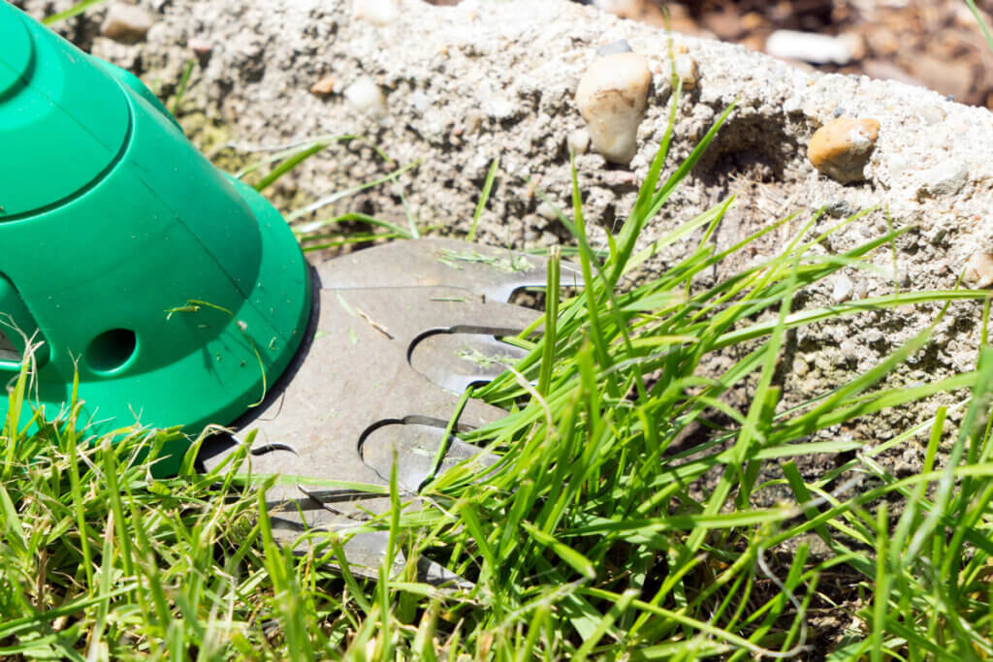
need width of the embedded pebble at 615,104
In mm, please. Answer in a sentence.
The embedded pebble at 615,104 has a width of 17 mm.
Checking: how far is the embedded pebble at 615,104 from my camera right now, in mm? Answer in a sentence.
The distance from the camera to the embedded pebble at 615,104 is 275 mm.
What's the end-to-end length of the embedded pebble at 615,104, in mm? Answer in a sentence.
The object referred to as the embedded pebble at 615,104 is roughly 27 mm long.
